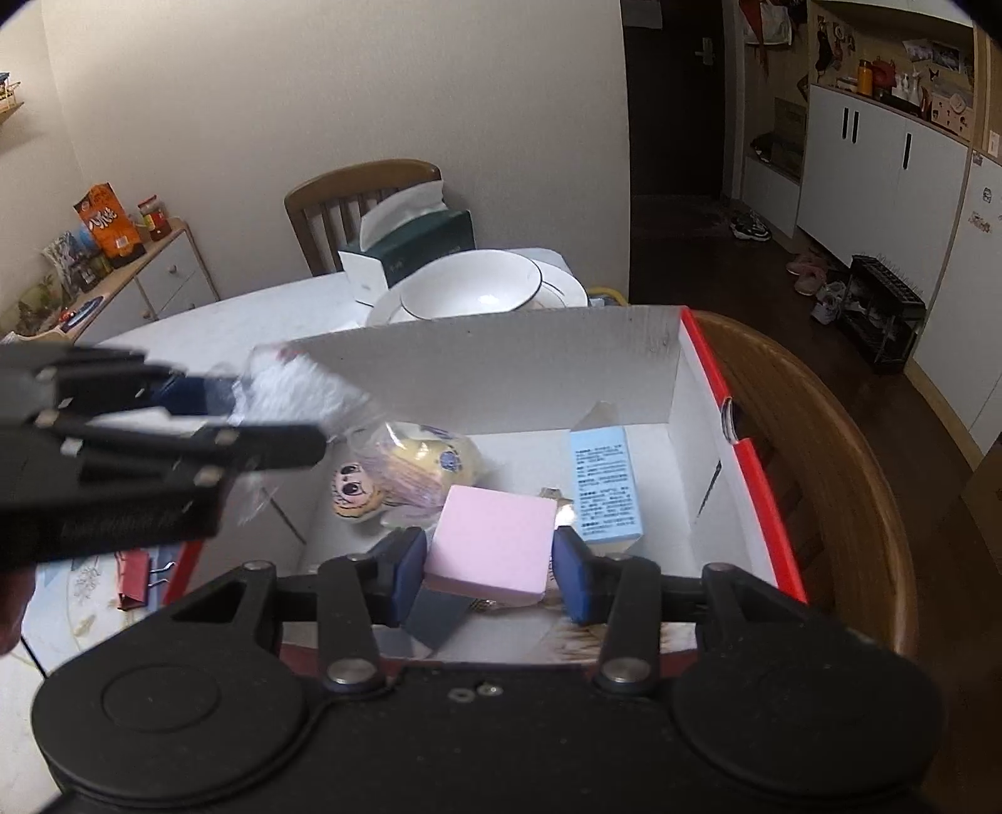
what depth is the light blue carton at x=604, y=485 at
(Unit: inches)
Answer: 8.8
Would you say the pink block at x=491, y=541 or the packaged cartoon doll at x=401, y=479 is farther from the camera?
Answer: packaged cartoon doll
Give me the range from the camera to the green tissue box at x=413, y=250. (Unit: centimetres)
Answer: 49.3
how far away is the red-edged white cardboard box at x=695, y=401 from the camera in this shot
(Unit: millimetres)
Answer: 266
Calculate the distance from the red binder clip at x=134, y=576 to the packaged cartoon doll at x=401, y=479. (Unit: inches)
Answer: 10.0
